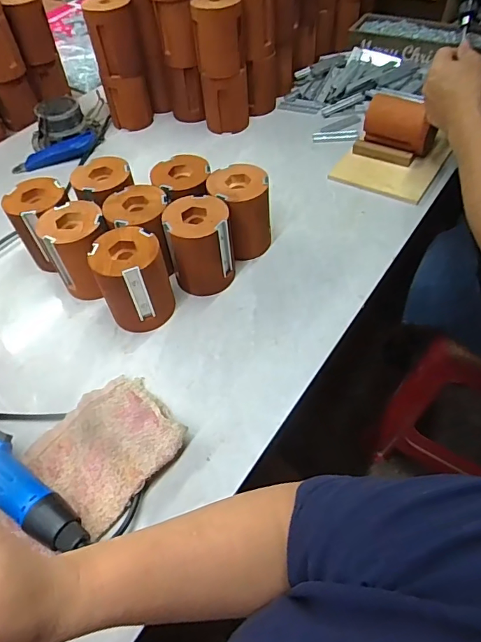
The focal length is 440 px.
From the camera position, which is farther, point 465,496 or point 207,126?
point 207,126

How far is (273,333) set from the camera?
525mm

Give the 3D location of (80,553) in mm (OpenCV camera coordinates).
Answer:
(-90, 131, 250)

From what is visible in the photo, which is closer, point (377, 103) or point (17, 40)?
point (377, 103)

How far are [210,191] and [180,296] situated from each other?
0.136 metres

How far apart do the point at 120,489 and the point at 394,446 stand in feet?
2.653

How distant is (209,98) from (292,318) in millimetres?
465

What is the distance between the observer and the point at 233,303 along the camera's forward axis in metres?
0.555

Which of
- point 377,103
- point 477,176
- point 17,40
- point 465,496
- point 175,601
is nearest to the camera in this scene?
point 465,496

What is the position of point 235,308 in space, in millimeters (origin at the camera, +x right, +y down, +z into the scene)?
(-7, -15, 551)

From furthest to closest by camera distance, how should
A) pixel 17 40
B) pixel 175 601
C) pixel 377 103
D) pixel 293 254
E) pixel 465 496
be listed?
pixel 17 40
pixel 377 103
pixel 293 254
pixel 175 601
pixel 465 496

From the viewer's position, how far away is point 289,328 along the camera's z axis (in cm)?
52.5

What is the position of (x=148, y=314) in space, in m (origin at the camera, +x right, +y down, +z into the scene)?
(-0.108, -0.008, 0.522)

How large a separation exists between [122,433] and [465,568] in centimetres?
34.8

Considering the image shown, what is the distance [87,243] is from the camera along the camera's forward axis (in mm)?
513

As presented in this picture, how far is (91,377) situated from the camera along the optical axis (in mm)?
503

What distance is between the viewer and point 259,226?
57.1cm

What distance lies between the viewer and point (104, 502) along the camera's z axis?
0.412 meters

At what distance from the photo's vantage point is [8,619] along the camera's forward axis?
0.203 meters

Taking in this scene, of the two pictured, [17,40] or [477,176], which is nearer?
[477,176]

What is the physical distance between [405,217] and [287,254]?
0.178 m

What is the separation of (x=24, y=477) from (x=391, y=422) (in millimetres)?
825

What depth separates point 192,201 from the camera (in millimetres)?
531
